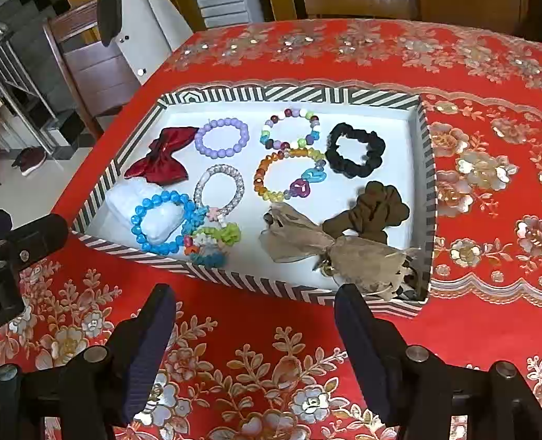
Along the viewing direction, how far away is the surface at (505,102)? 0.322 m
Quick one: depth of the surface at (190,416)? 0.200 m
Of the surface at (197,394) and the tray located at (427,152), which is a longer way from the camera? The tray located at (427,152)
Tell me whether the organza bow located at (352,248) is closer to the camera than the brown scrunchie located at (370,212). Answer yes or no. Yes
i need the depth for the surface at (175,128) 0.369 m
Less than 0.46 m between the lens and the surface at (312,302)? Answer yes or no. Yes
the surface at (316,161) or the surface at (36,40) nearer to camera The surface at (316,161)
